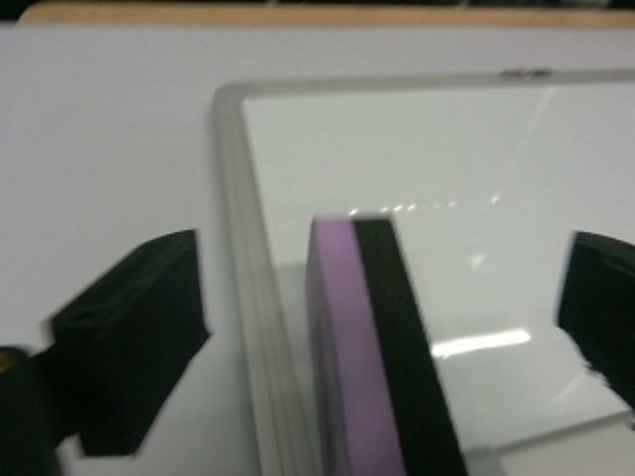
(1) Check which of the whiteboard at <514, 179> and the eraser at <358, 377> is farther from the camera.
Solution: The whiteboard.
(2) Which one is more distant from the lens: the spot at <366, 100> or the spot at <443, 74>?
Solution: The spot at <443, 74>.
(3) Depth estimate for the spot at <102, 421>, please.
Solution: ~6.4 centimeters.
(4) Range to the spot at <110, 64>?
Solution: ~32.0 centimeters.
(5) Which one is more in the foreground, the spot at <254, 300> or the spot at <415, 304>?
Solution: The spot at <415, 304>.
(6) the spot at <4, 36> further than 74 centimeters from cam
Solution: No.
(7) How far is the spot at <254, 300> to the whiteboard at <514, 179>?
Solution: ~17.0 centimeters.
